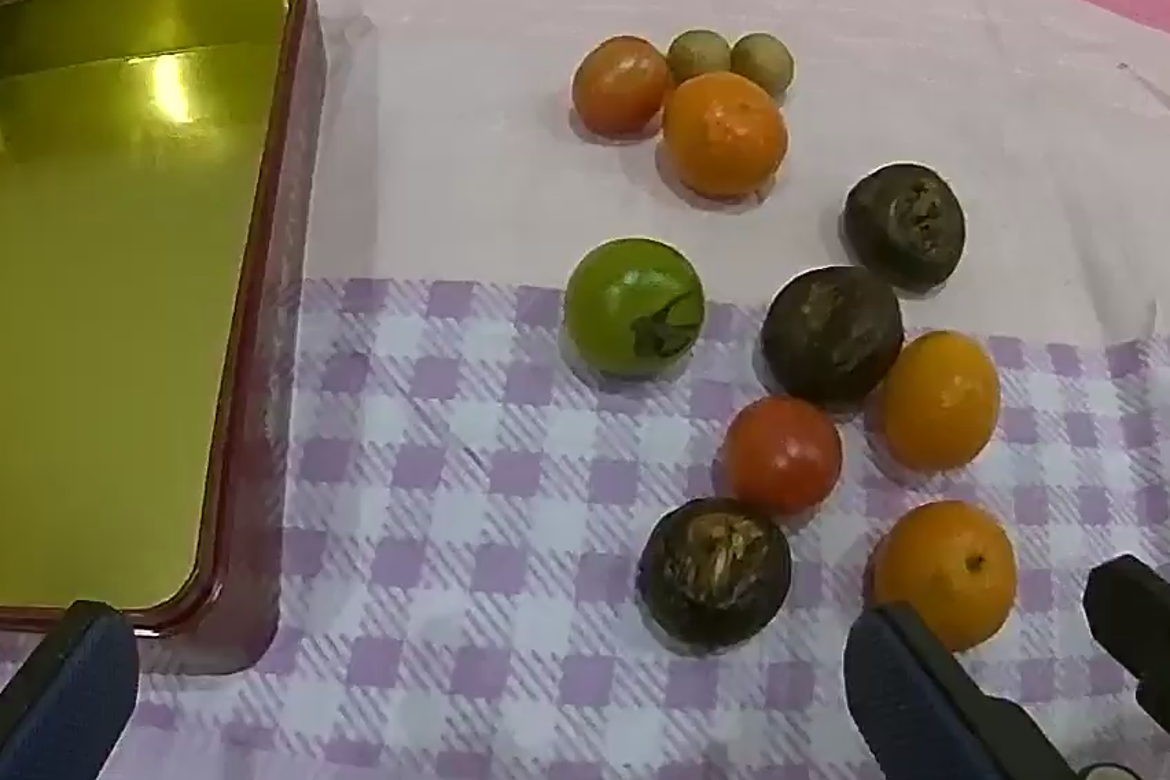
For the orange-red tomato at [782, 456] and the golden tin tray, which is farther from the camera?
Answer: The golden tin tray.
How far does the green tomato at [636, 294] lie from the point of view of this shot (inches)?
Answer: Approximately 8.4 inches.
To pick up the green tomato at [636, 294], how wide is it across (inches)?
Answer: Approximately 1.5 inches.
